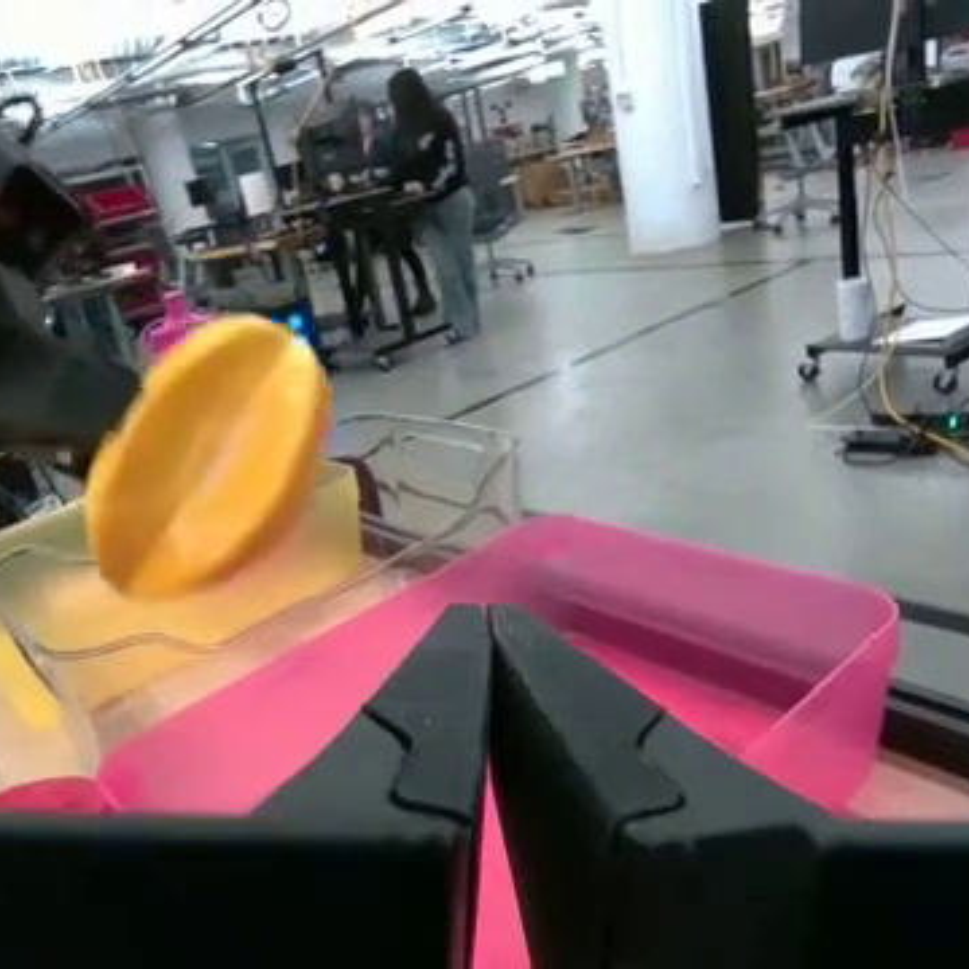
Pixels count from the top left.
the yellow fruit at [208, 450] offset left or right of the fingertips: Left: 7.5 centimetres.
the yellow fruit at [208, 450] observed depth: 28.7 centimetres.
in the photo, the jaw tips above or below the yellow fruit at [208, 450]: Below.
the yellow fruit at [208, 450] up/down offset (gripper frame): Down: 3.4 centimetres.
